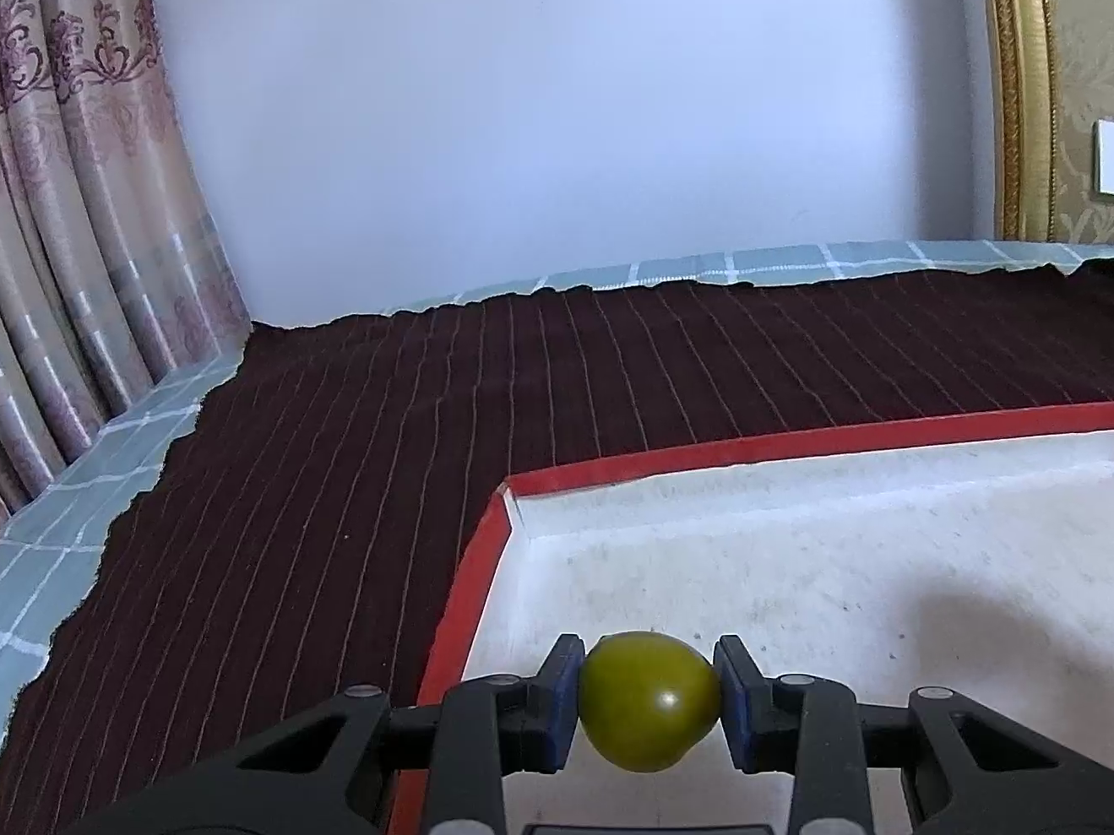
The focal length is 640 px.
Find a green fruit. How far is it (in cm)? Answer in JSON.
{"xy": [647, 689], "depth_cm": 12.3}
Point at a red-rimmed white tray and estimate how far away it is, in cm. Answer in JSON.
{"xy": [891, 560], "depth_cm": 23.7}
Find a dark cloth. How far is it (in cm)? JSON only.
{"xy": [285, 563], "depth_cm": 29.5}
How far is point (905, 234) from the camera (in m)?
0.739
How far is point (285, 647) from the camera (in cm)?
24.8
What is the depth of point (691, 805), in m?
0.175
